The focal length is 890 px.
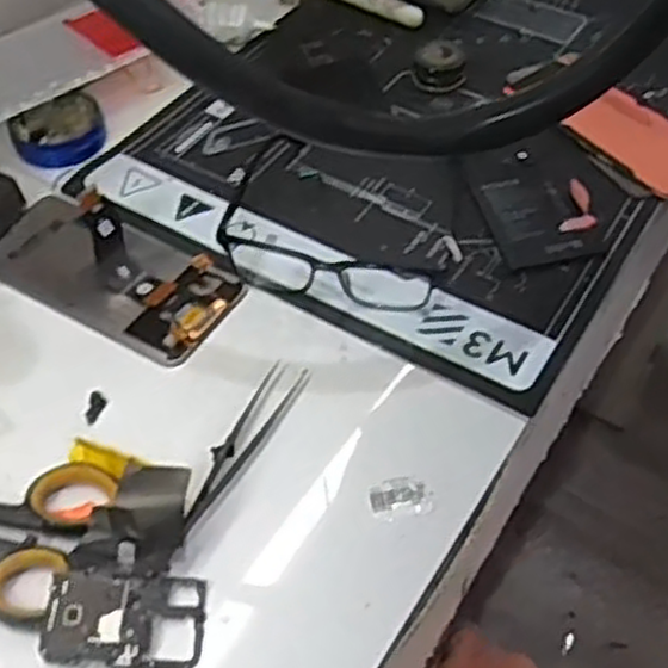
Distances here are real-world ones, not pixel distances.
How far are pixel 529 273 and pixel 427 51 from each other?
213mm

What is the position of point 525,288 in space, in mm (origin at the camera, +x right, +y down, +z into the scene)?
(114, -28, 524)

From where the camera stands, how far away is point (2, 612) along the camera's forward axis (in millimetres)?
400

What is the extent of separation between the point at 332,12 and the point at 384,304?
316 mm

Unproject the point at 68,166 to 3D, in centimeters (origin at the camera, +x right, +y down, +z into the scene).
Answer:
(-17.8, -11.3, 60.7)

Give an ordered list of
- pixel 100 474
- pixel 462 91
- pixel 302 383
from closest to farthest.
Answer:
1. pixel 100 474
2. pixel 302 383
3. pixel 462 91

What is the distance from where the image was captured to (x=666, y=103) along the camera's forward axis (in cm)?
63.0

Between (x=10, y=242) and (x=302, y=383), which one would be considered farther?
(x=10, y=242)

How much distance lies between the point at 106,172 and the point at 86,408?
193mm

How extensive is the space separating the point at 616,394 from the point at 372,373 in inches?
35.10

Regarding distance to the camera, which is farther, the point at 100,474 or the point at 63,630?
the point at 100,474

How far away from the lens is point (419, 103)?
2.130 ft

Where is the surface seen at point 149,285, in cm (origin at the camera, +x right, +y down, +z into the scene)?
(-10.8, -2.9, 53.2)

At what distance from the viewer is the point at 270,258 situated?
0.528 m

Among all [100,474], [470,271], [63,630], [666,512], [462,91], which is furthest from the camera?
[666,512]

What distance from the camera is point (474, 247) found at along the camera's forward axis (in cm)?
54.9

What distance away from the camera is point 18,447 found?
1.523ft

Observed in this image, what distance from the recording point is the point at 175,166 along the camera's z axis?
602 mm

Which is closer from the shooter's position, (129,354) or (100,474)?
(100,474)

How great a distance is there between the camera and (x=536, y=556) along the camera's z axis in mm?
1248

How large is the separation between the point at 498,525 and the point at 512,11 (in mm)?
421

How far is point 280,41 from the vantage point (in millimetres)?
694

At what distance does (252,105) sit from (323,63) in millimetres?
397
